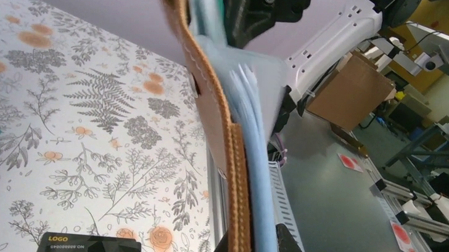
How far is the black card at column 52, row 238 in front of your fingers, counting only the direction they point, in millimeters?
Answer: 117
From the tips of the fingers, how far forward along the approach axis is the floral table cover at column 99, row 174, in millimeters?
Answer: 208
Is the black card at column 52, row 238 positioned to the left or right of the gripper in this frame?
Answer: left
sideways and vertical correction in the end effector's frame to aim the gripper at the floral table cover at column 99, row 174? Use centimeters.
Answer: 19.7 to the left, 10.3 down
